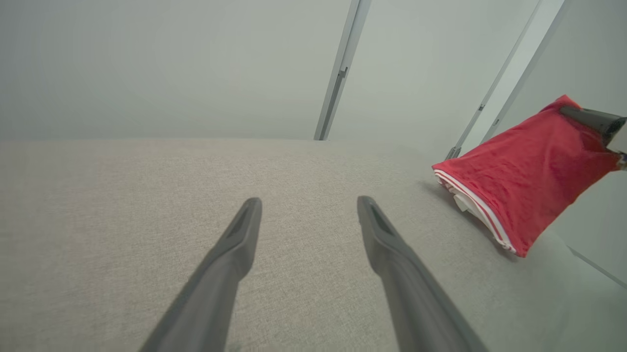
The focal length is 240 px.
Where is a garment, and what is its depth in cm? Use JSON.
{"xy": [523, 175], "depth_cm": 34.5}
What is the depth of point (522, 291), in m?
0.30
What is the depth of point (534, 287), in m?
0.32
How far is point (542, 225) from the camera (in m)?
0.33
